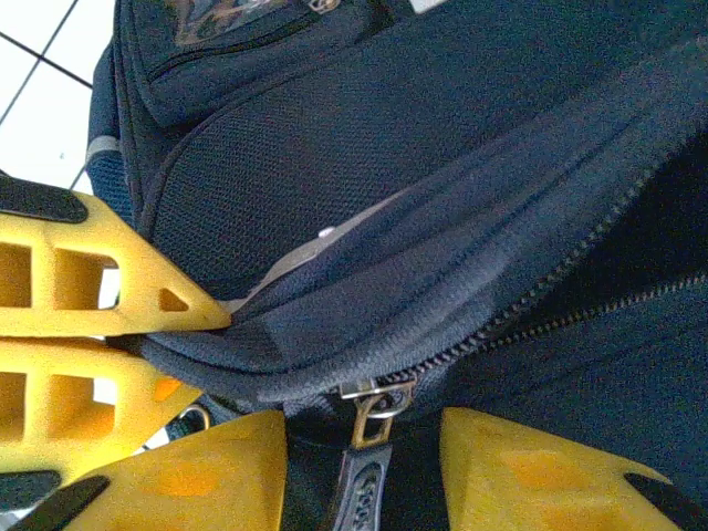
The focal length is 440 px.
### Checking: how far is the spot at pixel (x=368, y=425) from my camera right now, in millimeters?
Roughly 89 mm.

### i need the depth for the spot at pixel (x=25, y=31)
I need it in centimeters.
Roughly 38.0 cm.

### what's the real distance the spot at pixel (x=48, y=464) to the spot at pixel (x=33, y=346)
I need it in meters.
Roughly 0.020 m.

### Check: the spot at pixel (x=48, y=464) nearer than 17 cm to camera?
Yes.

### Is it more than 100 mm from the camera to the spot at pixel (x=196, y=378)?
No.

